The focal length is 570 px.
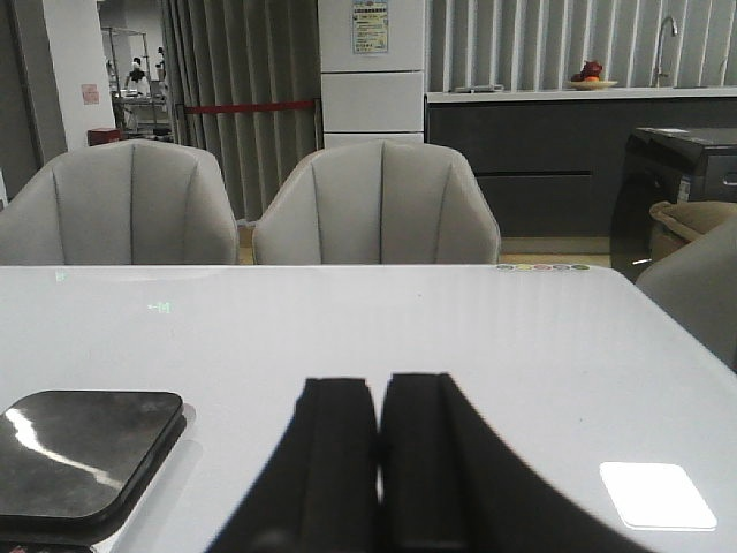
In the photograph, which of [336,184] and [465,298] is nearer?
[465,298]

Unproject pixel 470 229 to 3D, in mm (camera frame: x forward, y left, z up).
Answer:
(1066, -198, 62)

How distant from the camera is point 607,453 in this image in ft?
1.46

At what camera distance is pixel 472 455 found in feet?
0.30

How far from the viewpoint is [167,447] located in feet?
1.36

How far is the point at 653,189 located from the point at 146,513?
6.332 ft

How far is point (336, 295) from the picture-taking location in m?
0.78

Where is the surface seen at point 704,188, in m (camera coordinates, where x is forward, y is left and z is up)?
(1.641, -0.972, 0.214)

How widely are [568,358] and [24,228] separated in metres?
1.04

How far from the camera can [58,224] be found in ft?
3.84

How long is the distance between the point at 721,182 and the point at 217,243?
4.652ft

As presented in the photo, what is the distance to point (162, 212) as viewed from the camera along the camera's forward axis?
119.0 cm

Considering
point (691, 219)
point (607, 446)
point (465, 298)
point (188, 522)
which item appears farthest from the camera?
point (691, 219)

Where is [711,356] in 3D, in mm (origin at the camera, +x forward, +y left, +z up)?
(590, -357, -96)

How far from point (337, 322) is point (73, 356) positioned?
29.4 centimetres

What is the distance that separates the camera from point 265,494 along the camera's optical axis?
3.36 inches

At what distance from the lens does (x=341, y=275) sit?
856 mm

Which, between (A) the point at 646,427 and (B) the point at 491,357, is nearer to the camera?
(A) the point at 646,427

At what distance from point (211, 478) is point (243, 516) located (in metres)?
0.38

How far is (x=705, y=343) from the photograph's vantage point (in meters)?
0.76

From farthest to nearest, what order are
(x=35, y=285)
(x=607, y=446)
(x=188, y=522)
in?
(x=35, y=285), (x=607, y=446), (x=188, y=522)

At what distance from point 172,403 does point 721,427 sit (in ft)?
1.47

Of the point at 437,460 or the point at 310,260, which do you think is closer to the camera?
the point at 437,460
